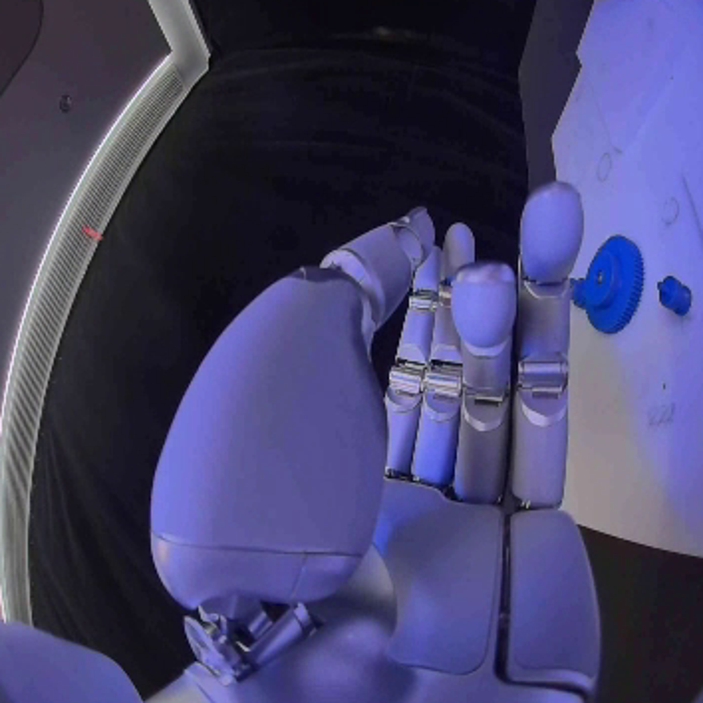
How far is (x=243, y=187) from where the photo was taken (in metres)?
0.832

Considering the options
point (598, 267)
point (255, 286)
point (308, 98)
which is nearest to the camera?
point (598, 267)

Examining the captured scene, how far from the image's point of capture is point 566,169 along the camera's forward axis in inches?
9.07

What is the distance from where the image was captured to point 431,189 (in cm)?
72.4

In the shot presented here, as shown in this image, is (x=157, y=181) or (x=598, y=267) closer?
(x=598, y=267)

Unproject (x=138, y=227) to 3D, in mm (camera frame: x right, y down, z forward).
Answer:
(-908, -397, 888)

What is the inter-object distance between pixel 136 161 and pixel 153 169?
0.170 metres

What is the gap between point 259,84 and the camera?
100.1 cm

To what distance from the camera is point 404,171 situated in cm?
75.2

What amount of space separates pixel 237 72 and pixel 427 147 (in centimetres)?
115.1

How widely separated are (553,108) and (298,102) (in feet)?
3.241

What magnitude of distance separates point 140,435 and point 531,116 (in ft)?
3.753

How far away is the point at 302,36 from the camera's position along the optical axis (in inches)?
41.36

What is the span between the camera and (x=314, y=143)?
83.2 centimetres

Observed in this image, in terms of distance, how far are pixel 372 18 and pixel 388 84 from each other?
1.182ft

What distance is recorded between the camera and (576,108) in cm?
20.0

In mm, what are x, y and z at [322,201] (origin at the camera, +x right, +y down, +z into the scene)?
(-89, -361, 764)

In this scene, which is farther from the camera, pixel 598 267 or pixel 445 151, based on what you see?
pixel 445 151

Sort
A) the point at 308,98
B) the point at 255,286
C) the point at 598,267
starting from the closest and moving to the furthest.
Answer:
1. the point at 598,267
2. the point at 255,286
3. the point at 308,98

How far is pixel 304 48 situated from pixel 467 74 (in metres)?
0.832

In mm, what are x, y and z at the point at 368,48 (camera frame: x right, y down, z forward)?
(72, -1142, 958)

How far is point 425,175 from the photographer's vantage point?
739 mm

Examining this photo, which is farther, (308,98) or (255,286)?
(308,98)
